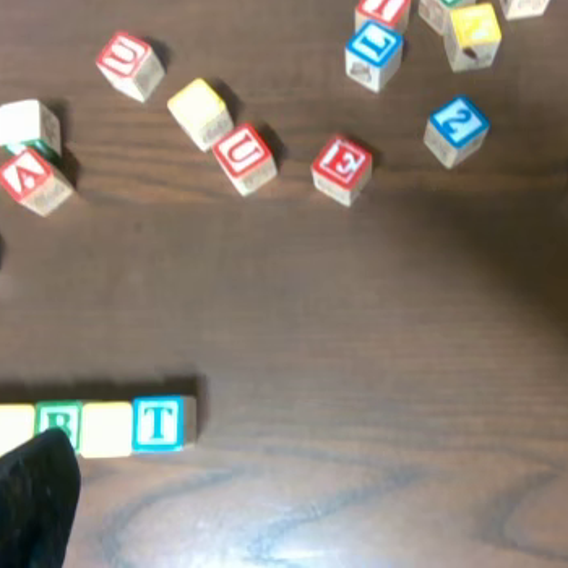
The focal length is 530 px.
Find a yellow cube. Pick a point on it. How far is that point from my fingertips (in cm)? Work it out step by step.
Where the fingertips would meet: pixel (329, 467), depth ~ 9.5 cm
Yellow cube: pixel (106, 421), depth ~ 30.9 cm
Forward = object depth - fingertip depth = 30.9 - 9.5 = 21.4 cm
Right of the fingertips ~ -13.2 cm
Down from the fingertips ~ 5.2 cm
Total distance = sqrt(forward**2 + right**2 + down**2) = sqrt(21.4**2 + (-13.2)**2 + 5.2**2) = 25.7 cm
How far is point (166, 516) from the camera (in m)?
0.32
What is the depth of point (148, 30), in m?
0.41
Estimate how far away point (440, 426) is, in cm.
32.9
